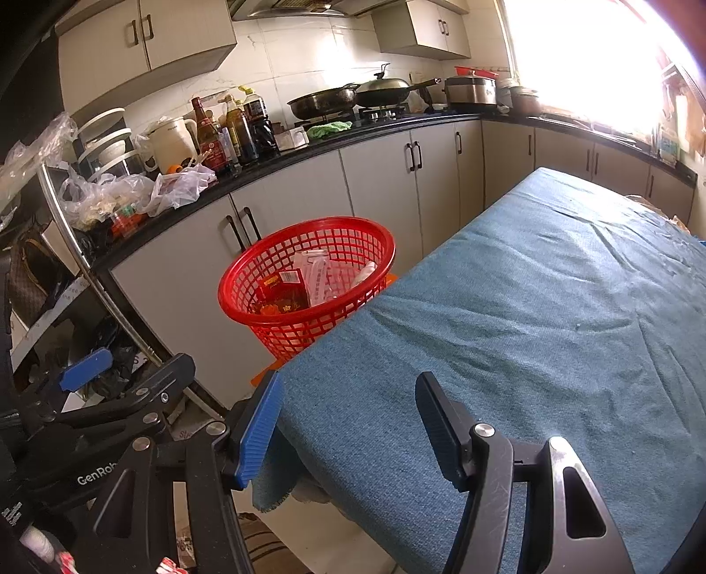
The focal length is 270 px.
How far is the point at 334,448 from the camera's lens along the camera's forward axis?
0.455 feet

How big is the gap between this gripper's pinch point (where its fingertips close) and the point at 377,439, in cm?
4.3

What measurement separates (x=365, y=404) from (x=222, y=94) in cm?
133.3

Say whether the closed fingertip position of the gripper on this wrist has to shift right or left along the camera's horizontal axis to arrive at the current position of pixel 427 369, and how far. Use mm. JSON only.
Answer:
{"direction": "right", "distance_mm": 50}

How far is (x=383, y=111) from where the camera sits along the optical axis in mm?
1006

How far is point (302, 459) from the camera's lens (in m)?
0.149

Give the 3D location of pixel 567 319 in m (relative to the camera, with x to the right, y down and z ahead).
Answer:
(0.175, 0.012, 0.164)

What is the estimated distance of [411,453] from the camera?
5.04 inches

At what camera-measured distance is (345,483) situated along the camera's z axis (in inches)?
4.80

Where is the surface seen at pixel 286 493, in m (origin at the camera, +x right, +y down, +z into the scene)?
(-0.061, 0.189, 0.218)

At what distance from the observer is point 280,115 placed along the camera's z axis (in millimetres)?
1063

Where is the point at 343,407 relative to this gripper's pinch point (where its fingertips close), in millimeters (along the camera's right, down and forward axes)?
(-4, 27, 29)

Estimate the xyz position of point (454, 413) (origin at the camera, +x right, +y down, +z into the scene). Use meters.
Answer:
(0.037, 0.037, 0.083)

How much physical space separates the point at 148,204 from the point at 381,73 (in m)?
1.244

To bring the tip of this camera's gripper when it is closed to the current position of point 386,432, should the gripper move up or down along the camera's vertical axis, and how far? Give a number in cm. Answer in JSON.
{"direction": "down", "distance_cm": 3.6}

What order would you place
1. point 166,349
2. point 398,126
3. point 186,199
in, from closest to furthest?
point 186,199
point 166,349
point 398,126

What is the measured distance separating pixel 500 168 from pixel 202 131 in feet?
5.323

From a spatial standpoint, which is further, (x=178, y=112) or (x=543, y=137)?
(x=543, y=137)

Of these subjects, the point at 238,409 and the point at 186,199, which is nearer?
the point at 238,409

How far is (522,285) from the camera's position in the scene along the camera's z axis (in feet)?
0.659

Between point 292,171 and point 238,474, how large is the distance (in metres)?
0.812

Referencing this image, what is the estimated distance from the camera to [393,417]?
0.481 ft

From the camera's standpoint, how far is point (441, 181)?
1213mm

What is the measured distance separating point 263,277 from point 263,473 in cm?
25.8

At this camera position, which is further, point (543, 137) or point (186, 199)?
point (543, 137)

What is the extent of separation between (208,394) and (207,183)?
71.6cm

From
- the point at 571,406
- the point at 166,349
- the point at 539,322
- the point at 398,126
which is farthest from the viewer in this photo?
the point at 398,126
